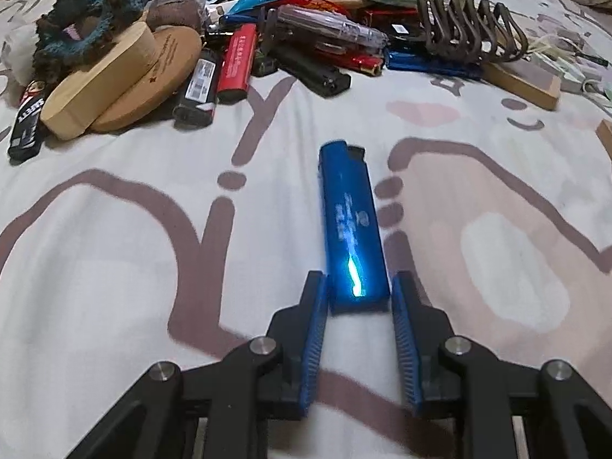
<question>Order the cork disc located at (180, 46) and the blue lighter located at (355, 260) by distance to the camera: which is closest?</question>
<answer>blue lighter</answer>
<question>Order the wooden block located at (94, 88) and the patterned bedsheet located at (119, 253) by distance to the camera: which is closest?</question>
<answer>patterned bedsheet</answer>
<question>In this image, is the blue lighter located at (355, 260) narrower than 1 centimetre?</question>
<answer>No.</answer>
